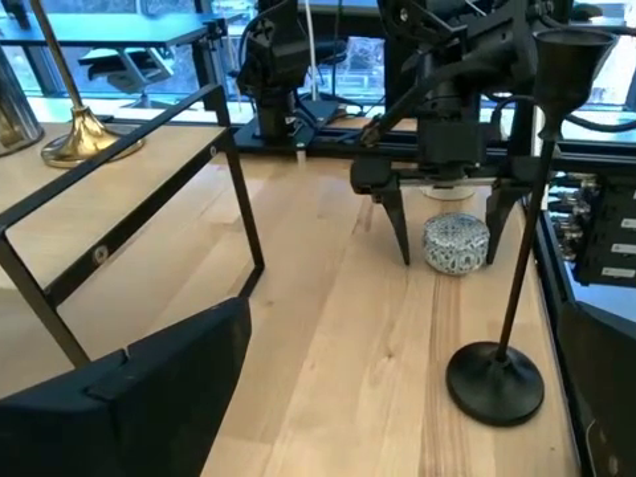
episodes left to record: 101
**Question:** How far back from the lens is the black stemmed holder located at column 506, row 358 (meters)?
**Answer:** Somewhere near 0.287 metres.

**Question:** Is it the case that the point at column 337, row 168 lies farther from the camera than the point at column 135, row 184? (Y/N)
**Answer:** Y

**Question:** what is distance of the point at column 635, row 47 to the camera
Use meters.
**Answer:** I'd estimate 2.643 metres.

**Question:** Would you say the point at column 118, row 448 or the point at column 410, row 157 is farther from the camera?
**Answer:** The point at column 410, row 157 is the farther one.

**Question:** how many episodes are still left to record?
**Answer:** 101 episodes

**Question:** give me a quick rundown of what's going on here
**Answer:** a robot arm is reaching down over a light wooden table, with its two dark fingers on either side of a small patterned round object. there's a tall black stand, a black metal frame and a brass-coloured base on the table too. behind it all are big windows and some office furniture.

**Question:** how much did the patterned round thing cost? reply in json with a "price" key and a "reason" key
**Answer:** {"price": null, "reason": "can't tell the price from a photo"}

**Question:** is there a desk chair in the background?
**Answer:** yes, there's a chair back there by the windows.

